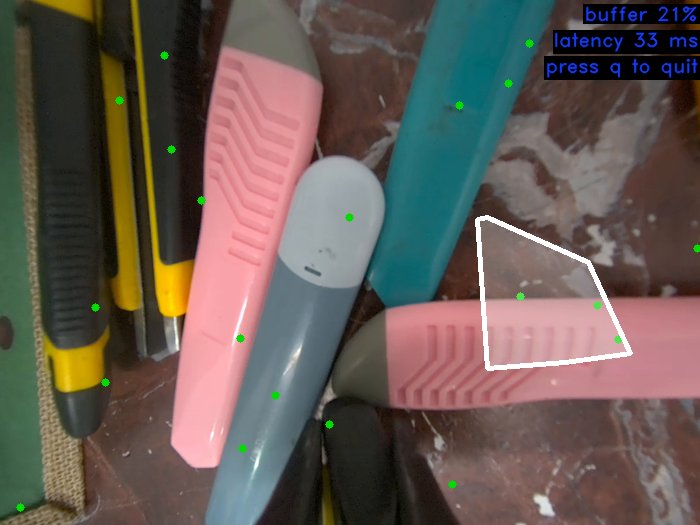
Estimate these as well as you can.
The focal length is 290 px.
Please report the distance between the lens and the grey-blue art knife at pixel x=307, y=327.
9.4 centimeters.

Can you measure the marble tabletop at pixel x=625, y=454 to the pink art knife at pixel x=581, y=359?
4.5 centimeters.

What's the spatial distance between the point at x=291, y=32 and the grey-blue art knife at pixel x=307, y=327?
8.1 centimeters.

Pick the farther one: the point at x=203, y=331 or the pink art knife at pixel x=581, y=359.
The point at x=203, y=331.

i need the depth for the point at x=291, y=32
8.5 centimeters.

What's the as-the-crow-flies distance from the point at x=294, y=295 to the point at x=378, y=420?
4.4 centimeters.

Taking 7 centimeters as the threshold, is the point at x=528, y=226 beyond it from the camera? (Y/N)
Y.

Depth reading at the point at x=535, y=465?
10.1 centimeters.

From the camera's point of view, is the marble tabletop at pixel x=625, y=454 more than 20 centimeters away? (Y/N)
N.

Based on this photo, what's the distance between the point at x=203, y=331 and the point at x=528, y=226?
11.3 centimeters.

